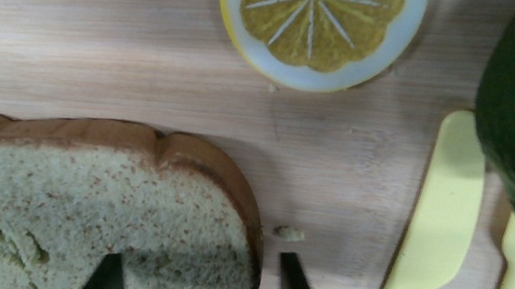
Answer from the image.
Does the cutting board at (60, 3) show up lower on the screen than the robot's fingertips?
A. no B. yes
A.
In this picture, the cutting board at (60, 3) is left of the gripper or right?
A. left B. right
A.
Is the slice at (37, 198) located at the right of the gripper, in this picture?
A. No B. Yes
A.
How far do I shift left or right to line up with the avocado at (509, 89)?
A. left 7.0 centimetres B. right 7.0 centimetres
B.
